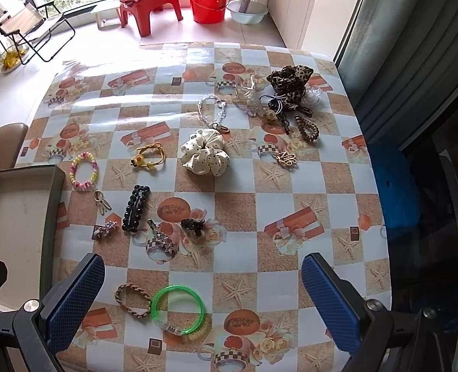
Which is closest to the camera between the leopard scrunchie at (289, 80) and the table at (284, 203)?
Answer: The table.
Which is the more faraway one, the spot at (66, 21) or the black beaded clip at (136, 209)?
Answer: The spot at (66, 21).
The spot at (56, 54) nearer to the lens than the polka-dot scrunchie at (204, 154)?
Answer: No.
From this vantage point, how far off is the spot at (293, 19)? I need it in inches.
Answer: ~42.7 in.
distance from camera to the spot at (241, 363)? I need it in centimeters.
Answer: ~27.0 cm.
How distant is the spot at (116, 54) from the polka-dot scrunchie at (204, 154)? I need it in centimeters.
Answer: ~42.4 cm.
